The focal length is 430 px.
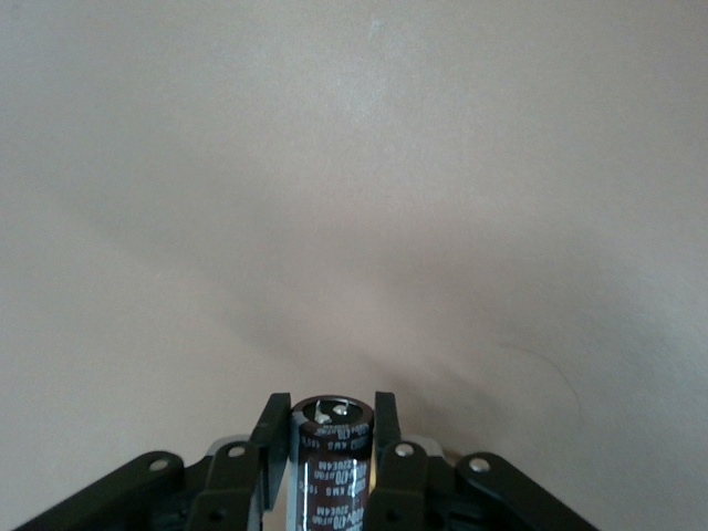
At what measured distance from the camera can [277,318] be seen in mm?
256

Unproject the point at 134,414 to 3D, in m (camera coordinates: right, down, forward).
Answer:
(-0.151, 0.098, 0.289)

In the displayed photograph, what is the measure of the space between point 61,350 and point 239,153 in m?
0.19

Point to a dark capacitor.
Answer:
(331, 454)

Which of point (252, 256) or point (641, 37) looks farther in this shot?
point (252, 256)

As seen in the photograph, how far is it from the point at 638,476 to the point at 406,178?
0.663 feet

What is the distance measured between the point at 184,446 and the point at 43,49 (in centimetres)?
26.5

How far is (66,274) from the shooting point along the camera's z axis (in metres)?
0.28

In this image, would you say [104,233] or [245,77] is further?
[104,233]

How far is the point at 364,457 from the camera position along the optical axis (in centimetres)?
14.1

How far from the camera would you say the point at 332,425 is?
0.462 feet

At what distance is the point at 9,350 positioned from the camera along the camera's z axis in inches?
11.90

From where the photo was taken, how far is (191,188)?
0.834ft

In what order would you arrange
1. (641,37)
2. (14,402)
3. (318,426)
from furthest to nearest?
1. (14,402)
2. (641,37)
3. (318,426)

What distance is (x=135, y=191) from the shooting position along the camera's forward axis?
262 millimetres

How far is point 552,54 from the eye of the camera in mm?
205

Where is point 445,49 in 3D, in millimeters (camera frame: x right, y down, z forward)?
(44, -111, 214)

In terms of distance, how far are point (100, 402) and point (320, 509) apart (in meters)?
0.23
